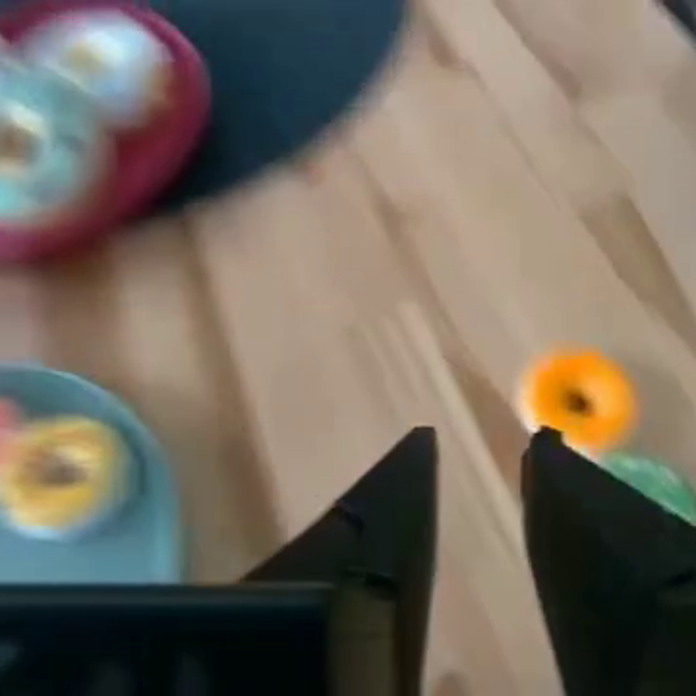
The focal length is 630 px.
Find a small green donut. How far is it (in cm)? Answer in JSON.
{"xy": [22, 151], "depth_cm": 30.6}
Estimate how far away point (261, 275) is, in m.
0.313
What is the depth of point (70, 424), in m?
0.255
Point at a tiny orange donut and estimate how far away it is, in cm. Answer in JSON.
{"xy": [579, 399], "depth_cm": 25.9}
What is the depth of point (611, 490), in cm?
8.1
